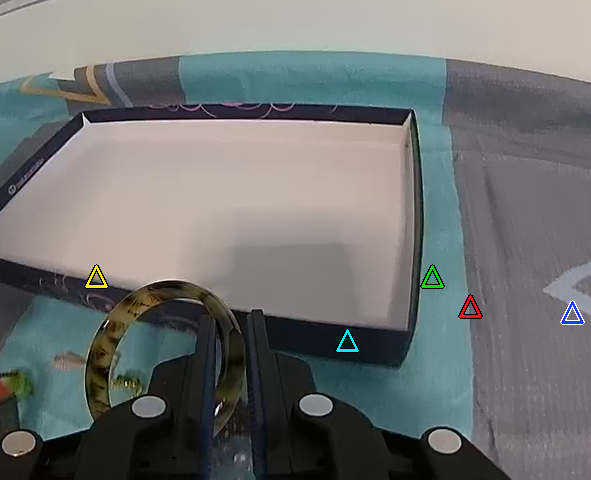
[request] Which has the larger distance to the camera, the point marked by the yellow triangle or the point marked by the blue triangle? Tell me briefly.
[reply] It's the point marked by the yellow triangle.
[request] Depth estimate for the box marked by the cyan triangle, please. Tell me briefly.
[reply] About 17.4 cm from the camera.
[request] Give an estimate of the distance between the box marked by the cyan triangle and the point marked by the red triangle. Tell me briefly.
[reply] approx 7.5 cm
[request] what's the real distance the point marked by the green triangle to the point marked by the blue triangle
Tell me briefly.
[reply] Around 8.6 cm, point to point.
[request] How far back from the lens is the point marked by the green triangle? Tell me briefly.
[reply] The depth is 22.0 cm.
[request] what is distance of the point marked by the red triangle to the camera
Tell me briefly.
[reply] Estimated at 20.3 cm.
